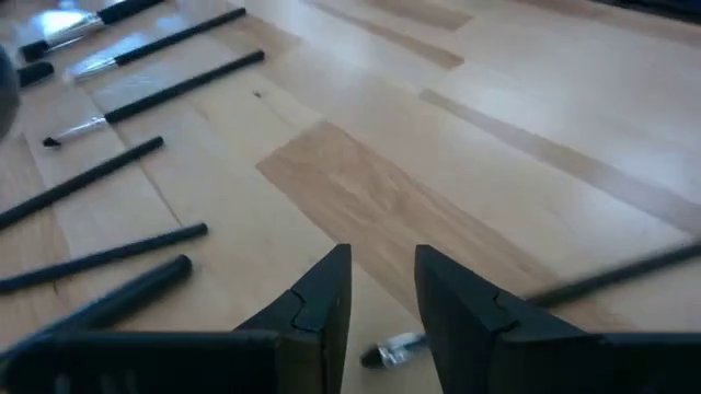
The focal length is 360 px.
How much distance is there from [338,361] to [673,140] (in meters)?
0.174

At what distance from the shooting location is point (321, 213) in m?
0.156

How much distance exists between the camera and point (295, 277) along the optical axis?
0.456 feet

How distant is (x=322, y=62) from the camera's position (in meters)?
0.228

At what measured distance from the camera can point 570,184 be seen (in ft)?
0.485

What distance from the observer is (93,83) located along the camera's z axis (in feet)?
0.822

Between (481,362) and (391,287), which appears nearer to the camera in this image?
(481,362)

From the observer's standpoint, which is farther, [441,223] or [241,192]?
[241,192]

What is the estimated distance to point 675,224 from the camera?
131 mm

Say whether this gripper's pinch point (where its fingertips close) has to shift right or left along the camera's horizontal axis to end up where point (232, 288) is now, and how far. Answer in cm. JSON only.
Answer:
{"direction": "left", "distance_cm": 5.7}

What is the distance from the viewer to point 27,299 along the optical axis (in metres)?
0.148

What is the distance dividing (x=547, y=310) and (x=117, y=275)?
6.64 inches

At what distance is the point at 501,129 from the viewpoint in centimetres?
17.3

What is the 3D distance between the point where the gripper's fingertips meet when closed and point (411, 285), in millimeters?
27

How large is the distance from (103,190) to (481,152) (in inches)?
7.51

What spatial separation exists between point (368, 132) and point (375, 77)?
0.159 ft

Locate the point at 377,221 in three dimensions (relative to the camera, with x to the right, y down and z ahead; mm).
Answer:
(10, 9, 150)

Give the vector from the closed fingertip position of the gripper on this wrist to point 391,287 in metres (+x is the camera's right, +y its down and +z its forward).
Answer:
(0.004, 0.013, 0.022)

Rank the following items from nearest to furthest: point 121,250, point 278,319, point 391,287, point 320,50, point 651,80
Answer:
point 278,319 < point 391,287 < point 121,250 < point 651,80 < point 320,50

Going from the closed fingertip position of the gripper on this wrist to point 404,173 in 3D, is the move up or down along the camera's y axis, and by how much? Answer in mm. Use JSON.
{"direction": "up", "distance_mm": 32}

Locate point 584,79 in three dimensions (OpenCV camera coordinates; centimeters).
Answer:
(12.3, -6.5, 18.7)

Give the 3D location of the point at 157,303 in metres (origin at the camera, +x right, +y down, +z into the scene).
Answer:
(-0.077, 0.041, 0.140)

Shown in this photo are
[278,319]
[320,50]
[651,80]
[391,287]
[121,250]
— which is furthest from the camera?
[320,50]

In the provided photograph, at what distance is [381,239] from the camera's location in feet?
0.473

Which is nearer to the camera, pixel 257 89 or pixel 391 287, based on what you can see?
pixel 391 287

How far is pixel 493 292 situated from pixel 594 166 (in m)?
0.113

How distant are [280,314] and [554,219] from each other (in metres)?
0.120
